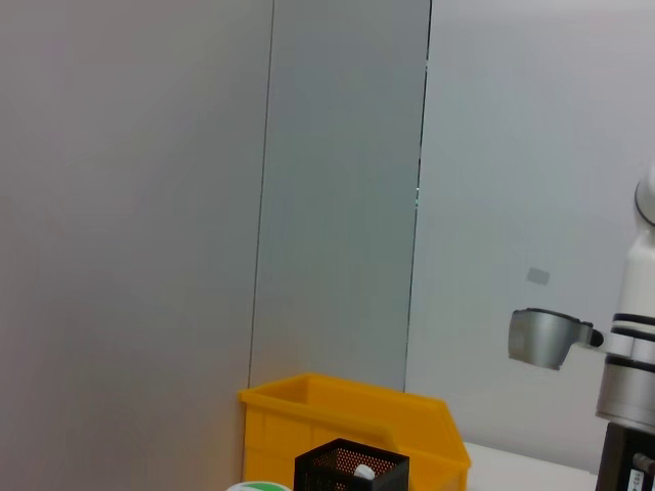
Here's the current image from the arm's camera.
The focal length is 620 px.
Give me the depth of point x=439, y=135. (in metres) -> Approx. 1.017 m
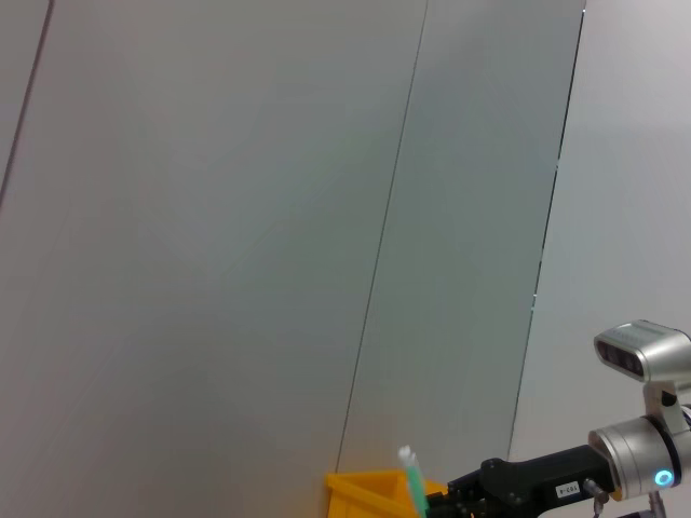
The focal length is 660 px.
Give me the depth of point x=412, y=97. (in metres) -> Approx. 0.753 m
